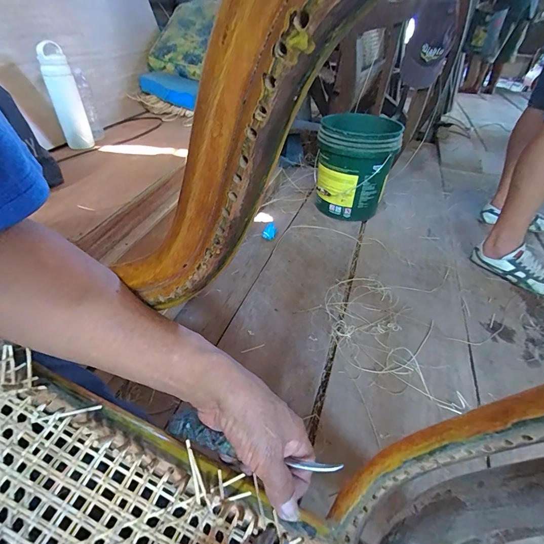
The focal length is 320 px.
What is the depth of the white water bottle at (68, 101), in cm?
83.8
